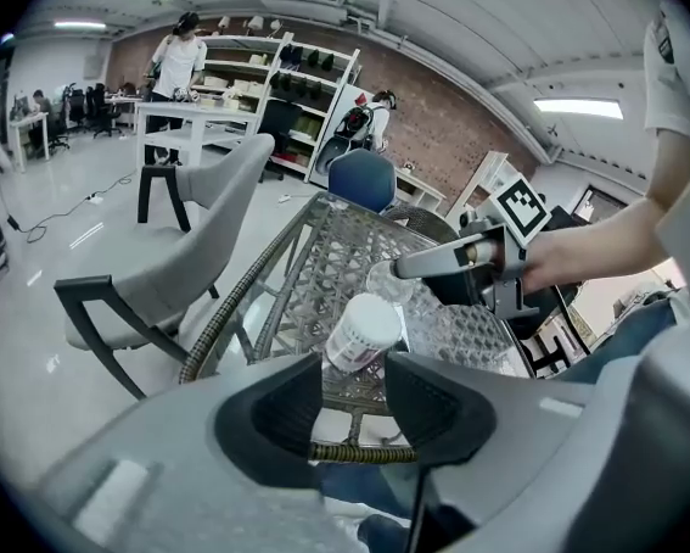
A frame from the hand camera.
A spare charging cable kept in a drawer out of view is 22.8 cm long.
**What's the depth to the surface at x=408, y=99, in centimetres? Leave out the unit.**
205

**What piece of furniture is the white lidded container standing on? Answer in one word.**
Table

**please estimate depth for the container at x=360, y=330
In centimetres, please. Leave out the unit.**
15

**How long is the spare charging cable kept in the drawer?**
22.8 cm

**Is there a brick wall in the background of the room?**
Yes, there is.

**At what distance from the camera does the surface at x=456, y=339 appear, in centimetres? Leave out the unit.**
31

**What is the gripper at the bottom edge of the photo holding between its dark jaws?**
It isn't holding anything; its jaws are open.

